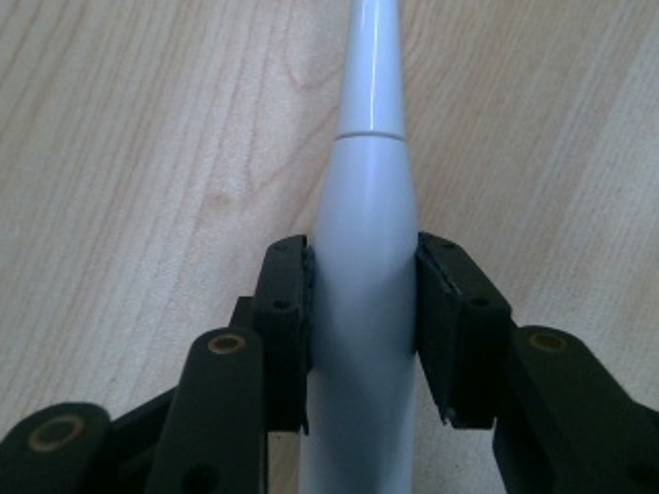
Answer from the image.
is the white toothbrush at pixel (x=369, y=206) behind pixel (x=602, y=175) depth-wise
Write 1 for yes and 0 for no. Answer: 0
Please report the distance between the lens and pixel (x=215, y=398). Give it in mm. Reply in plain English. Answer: Relative to the camera, pixel (x=215, y=398) sits at a depth of 58mm.
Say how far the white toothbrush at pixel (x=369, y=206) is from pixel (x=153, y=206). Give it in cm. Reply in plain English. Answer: The actual distance between the white toothbrush at pixel (x=369, y=206) and pixel (x=153, y=206) is close to 5.5cm.
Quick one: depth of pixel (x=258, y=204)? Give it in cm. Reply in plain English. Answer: The camera is separated from pixel (x=258, y=204) by 11.0cm.
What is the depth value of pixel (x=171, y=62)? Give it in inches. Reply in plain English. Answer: Measured from the camera, pixel (x=171, y=62) is 4.3in away.
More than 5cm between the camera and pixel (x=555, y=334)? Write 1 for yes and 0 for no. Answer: 1
